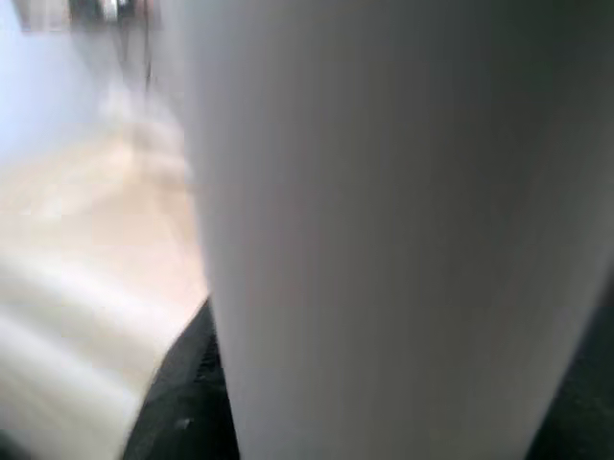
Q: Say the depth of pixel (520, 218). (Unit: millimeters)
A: 46 mm
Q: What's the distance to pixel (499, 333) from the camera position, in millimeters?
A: 54 mm
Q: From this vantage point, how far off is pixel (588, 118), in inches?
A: 1.7 in
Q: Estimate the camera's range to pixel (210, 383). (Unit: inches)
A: 2.4 in
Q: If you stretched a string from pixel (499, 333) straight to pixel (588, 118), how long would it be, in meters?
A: 0.029 m
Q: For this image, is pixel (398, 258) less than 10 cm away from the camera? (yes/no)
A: Yes
